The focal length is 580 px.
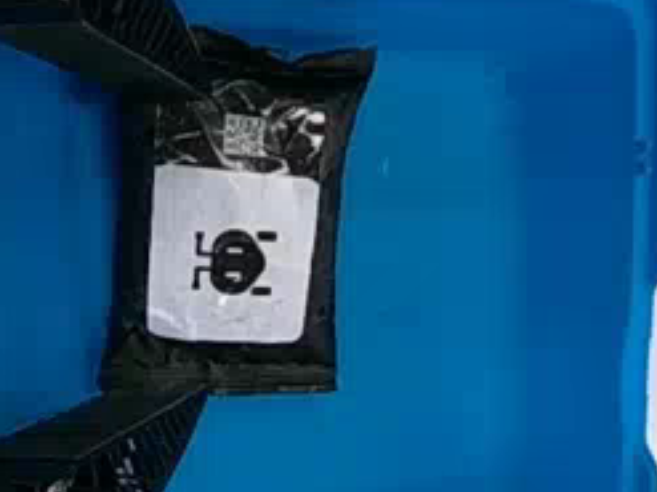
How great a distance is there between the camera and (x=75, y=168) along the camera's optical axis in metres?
0.220

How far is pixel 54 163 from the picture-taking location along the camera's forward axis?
0.715ft

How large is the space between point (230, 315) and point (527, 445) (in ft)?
0.570

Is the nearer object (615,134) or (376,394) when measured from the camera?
(615,134)

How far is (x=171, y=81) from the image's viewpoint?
168 mm

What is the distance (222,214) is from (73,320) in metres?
0.073

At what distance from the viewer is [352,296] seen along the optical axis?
0.843 feet

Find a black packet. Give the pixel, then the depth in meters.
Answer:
[232, 253], 0.210 meters

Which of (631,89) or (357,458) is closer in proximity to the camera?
(631,89)

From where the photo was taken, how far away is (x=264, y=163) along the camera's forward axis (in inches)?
8.10

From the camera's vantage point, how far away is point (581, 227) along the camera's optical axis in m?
0.237

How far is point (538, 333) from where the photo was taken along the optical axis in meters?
0.269

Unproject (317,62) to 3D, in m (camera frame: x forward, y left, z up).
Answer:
(0.207, 0.003, 0.066)

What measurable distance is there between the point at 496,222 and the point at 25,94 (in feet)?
0.639

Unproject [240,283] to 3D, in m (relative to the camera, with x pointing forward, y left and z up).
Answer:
(0.212, 0.030, -0.013)

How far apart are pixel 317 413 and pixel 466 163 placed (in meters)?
0.132

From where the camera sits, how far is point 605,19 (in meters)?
0.205
